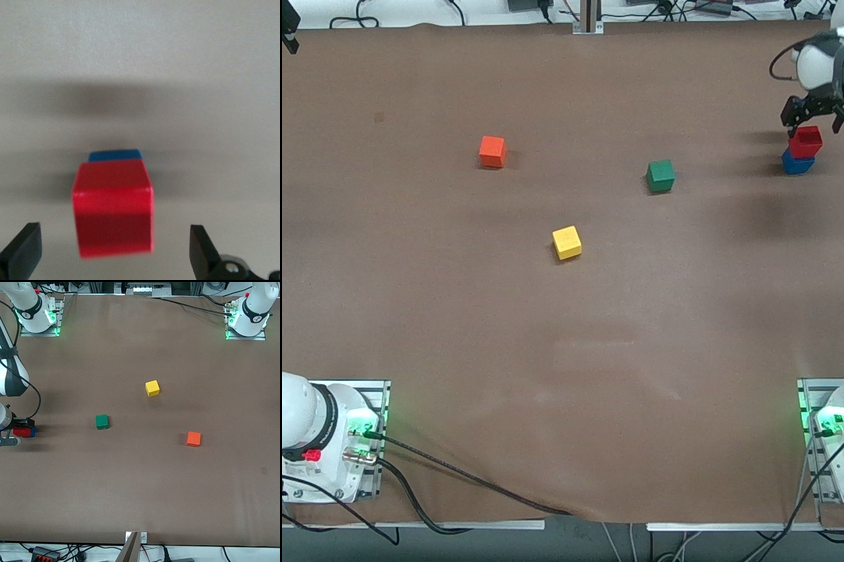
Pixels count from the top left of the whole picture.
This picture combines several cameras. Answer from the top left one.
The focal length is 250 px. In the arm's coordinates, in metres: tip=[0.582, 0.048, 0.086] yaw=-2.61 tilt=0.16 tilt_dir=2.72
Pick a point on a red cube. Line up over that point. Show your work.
Red cube: at (114, 207)
Spot straight below the gripper: (117, 229)
Error right in the image ≈ -0.001 m
Error up in the image ≈ 0.018 m
Image right, in the arm's axes = (cos(yaw), sin(yaw)) = (cos(-2.61), sin(-2.61)) = (-0.862, -0.507)
Image up, in the arm's axes = (-sin(yaw), cos(yaw)) = (0.507, -0.862)
Move = error right · image right + error up · image up = -0.001 · (-0.862, -0.507) + 0.018 · (0.507, -0.862) = (0.010, -0.015) m
New position = tip + move = (0.582, 0.048) + (0.010, -0.015) = (0.592, 0.033) m
Length of the move = √(0.010² + (-0.015)²) = 0.018 m
Lined up already (within 0.02 m)? 0.018 < 0.02, so yes
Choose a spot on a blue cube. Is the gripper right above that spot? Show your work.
Blue cube: at (114, 154)
Spot straight below the gripper: (117, 229)
Error right in the image ≈ 0.002 m
Error up in the image ≈ 0.025 m
Image right, in the arm's axes = (cos(yaw), sin(yaw)) = (cos(-2.61), sin(-2.61)) = (-0.862, -0.507)
Image up, in the arm's axes = (-sin(yaw), cos(yaw)) = (0.507, -0.862)
Move = error right · image right + error up · image up = 0.002 · (-0.862, -0.507) + 0.025 · (0.507, -0.862) = (0.011, -0.023) m
New position = tip + move = (0.582, 0.048) + (0.011, -0.023) = (0.593, 0.025) m
Length of the move = √(0.011² + (-0.023)²) = 0.025 m
Lined up (within 0.02 m)? 0.025 ≥ 0.02, so no
